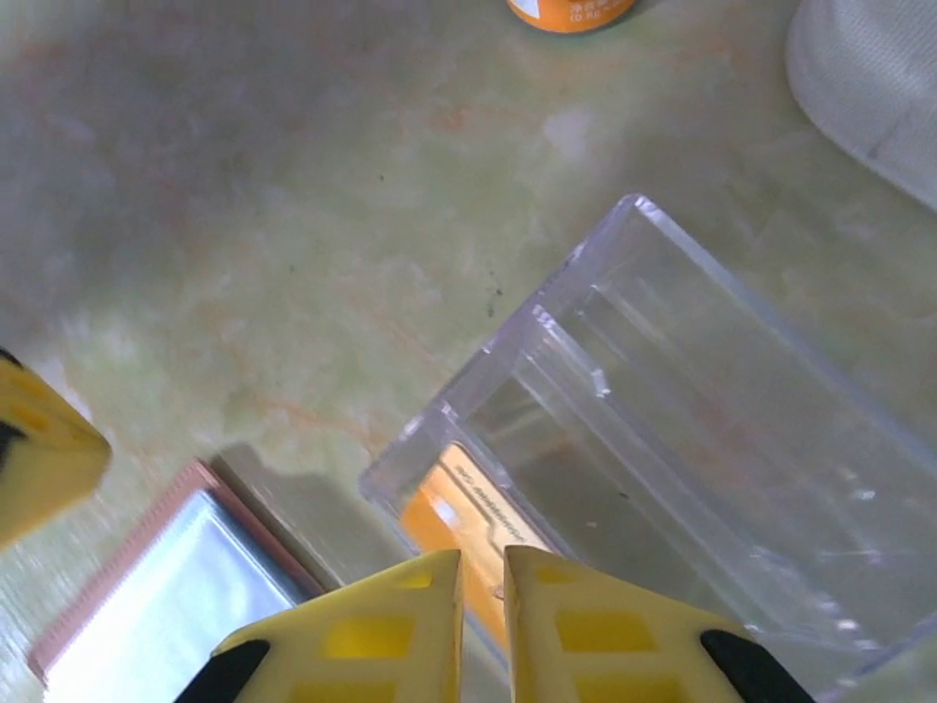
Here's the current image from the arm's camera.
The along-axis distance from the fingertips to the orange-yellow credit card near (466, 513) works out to 5.4 centimeters.
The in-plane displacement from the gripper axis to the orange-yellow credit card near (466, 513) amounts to 0.4 centimeters left and 3.3 centimeters down.
